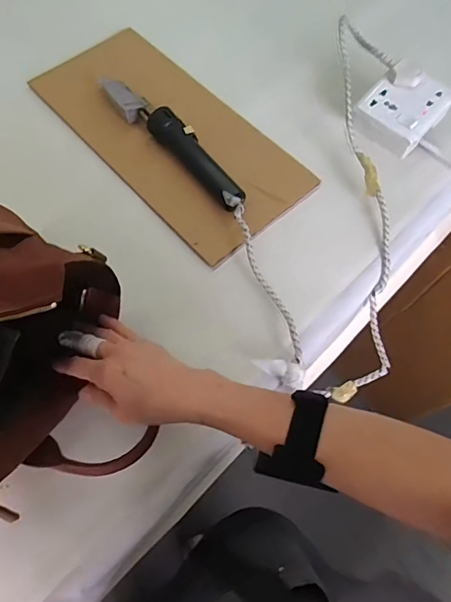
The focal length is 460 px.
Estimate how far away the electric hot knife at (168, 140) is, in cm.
58.3
